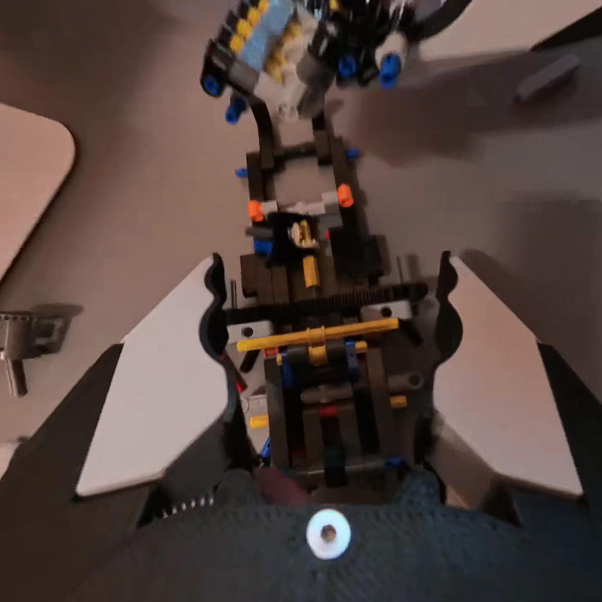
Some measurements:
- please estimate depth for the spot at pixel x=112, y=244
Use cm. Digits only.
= 21.5
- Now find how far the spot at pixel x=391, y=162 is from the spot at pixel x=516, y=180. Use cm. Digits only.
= 7.0
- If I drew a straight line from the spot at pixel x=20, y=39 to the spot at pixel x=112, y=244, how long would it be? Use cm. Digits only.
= 18.8
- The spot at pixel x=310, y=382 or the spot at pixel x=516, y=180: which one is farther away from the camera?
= spot at pixel x=516, y=180
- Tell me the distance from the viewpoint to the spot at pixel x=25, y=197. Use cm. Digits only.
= 22.8
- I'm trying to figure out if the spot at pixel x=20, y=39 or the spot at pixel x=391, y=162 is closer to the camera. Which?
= spot at pixel x=391, y=162
